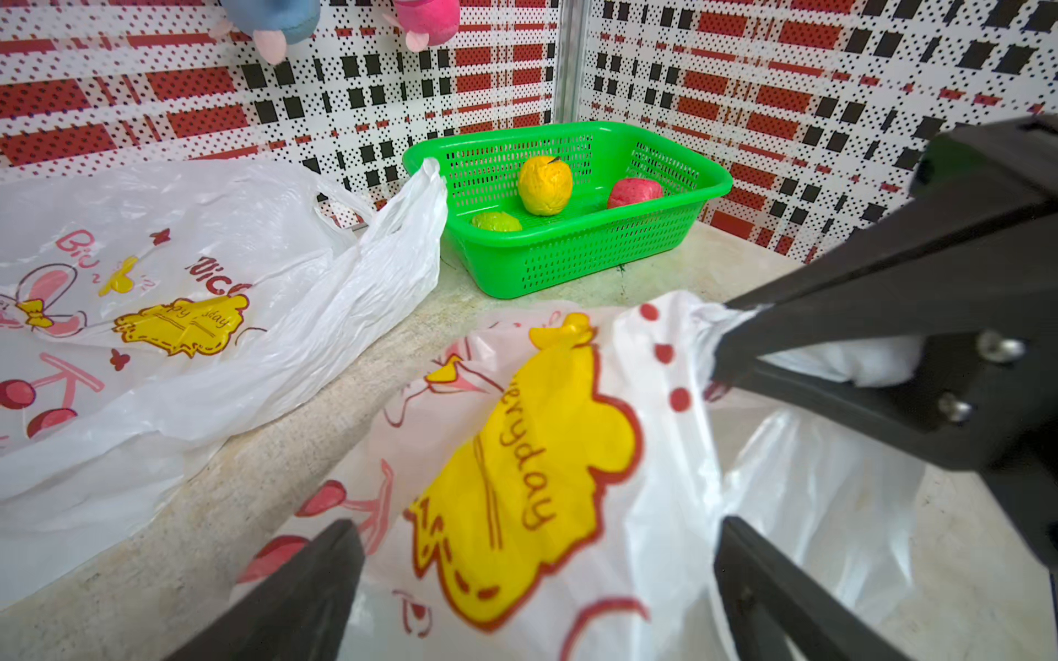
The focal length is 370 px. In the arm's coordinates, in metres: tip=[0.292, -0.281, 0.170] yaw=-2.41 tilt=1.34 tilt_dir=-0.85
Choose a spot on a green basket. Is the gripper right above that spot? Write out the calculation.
Green basket: at (563, 246)
Spot straight below the gripper: below the picture
Gap right in the picture ≈ 0.037 m
Gap up in the picture ≈ 0.307 m
Picture right, in the arm's axes = (cos(yaw), sin(yaw)) = (cos(-2.41), sin(-2.41)) = (-0.744, -0.668)
Picture up, in the arm's axes = (-sin(yaw), cos(yaw)) = (0.668, -0.744)
Move = gap right · picture right + gap up · picture up = 0.037 · (-0.744, -0.668) + 0.307 · (0.668, -0.744) = (0.178, -0.253) m
Goal = tip + move = (0.292, -0.281) + (0.178, -0.253) = (0.470, -0.534) m
Length of the move = √(0.178² + (-0.253)²) = 0.309 m
Lined up (within 0.02 m)? 0.309 ≥ 0.02, so no
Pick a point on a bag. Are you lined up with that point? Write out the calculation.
Bag: at (193, 299)
Spot straight below the gripper: below the picture
Gap right in the picture ≈ -0.276 m
Gap up in the picture ≈ 0.207 m
Picture right, in the arm's axes = (cos(yaw), sin(yaw)) = (cos(-2.41), sin(-2.41)) = (-0.744, -0.668)
Picture up, in the arm's axes = (-sin(yaw), cos(yaw)) = (0.668, -0.744)
Move = gap right · picture right + gap up · picture up = -0.276 · (-0.744, -0.668) + 0.207 · (0.668, -0.744) = (0.344, 0.030) m
Goal = tip + move = (0.292, -0.281) + (0.344, 0.030) = (0.636, -0.251) m
Length of the move = √(0.344² + 0.030²) = 0.345 m
Lined up (within 0.02 m)? 0.345 ≥ 0.02, so no
